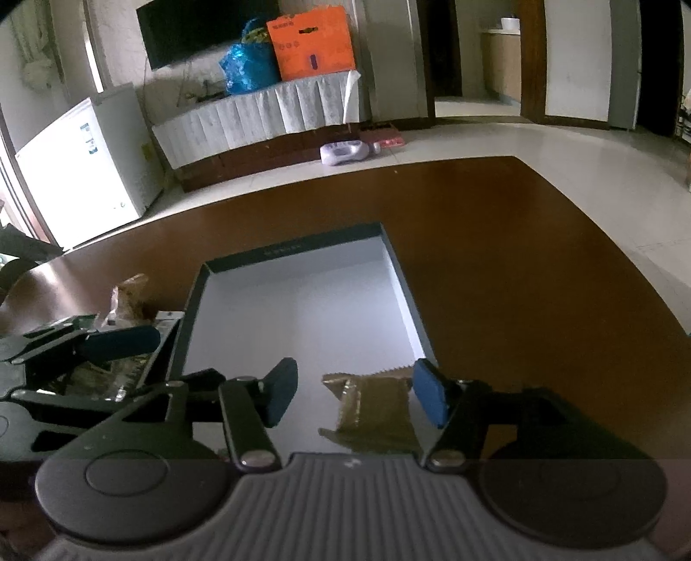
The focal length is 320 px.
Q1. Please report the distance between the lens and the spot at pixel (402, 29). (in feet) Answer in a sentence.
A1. The camera is separated from the spot at pixel (402, 29) by 5 ft.

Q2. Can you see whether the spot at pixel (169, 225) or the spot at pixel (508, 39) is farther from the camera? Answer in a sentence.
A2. Of the spot at pixel (169, 225) and the spot at pixel (508, 39), the more remote from the camera is the spot at pixel (508, 39).

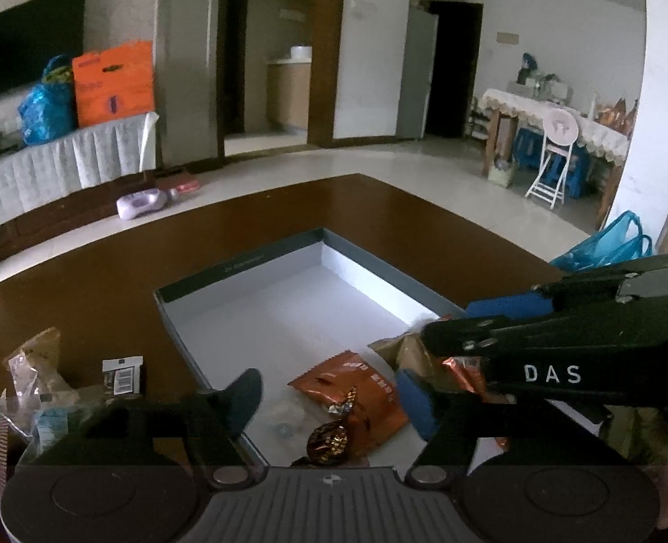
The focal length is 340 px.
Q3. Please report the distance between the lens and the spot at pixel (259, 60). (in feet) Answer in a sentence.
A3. The camera is separated from the spot at pixel (259, 60) by 10 ft.

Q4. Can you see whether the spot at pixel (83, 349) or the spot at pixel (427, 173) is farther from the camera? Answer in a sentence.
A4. Of the spot at pixel (83, 349) and the spot at pixel (427, 173), the more remote from the camera is the spot at pixel (427, 173).

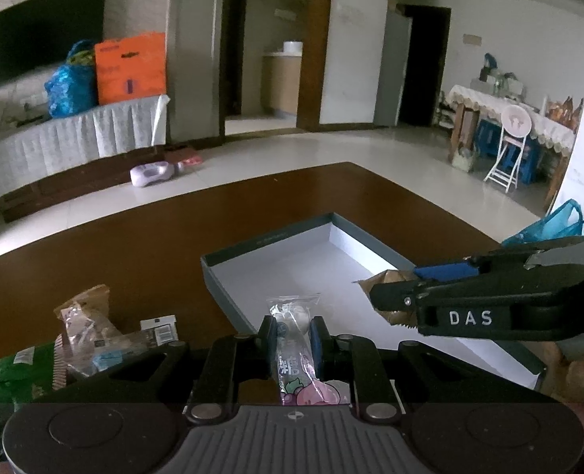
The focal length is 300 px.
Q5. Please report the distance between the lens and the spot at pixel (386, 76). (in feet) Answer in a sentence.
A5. The camera is separated from the spot at pixel (386, 76) by 10 ft.

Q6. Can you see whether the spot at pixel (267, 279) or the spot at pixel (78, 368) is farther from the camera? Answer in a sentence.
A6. Of the spot at pixel (267, 279) and the spot at pixel (78, 368), the more remote from the camera is the spot at pixel (267, 279).

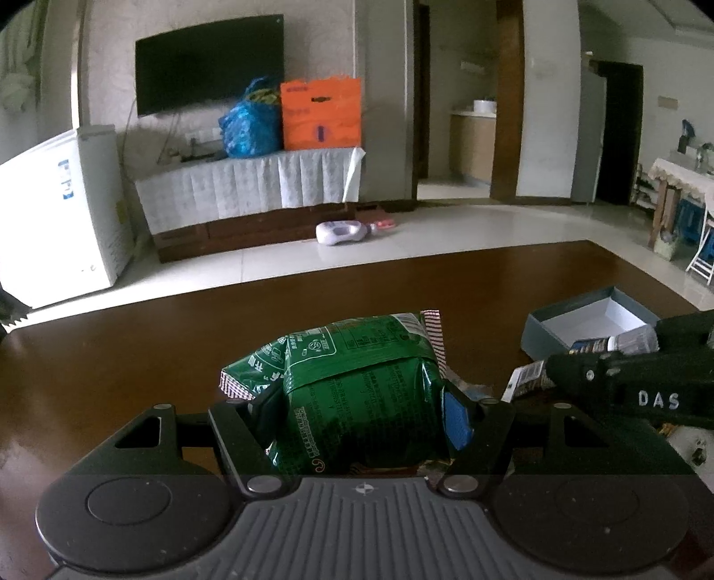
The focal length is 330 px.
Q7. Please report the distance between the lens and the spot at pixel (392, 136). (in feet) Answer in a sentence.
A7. The camera is separated from the spot at pixel (392, 136) by 7 ft.

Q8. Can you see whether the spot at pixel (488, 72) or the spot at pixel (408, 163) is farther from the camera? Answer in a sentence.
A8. Of the spot at pixel (488, 72) and the spot at pixel (408, 163), the more remote from the camera is the spot at pixel (488, 72).

